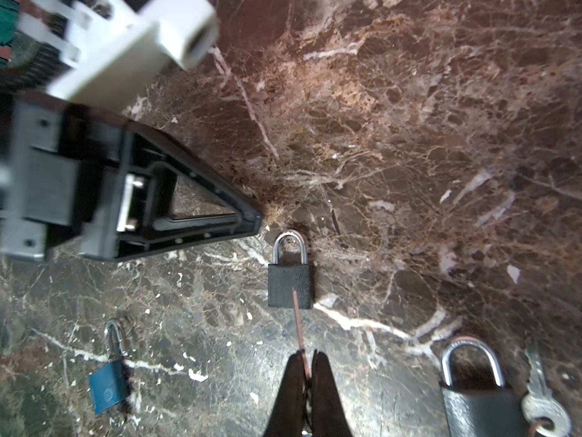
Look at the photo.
[INFO] pixel (412, 369) depth from viewpoint (millimeters): 135
[INFO] pixel (358, 417) distance from pixel (113, 331) (millimeters): 254
[INFO] larger camera distance pixel (472, 111) or pixel (113, 331): pixel (113, 331)
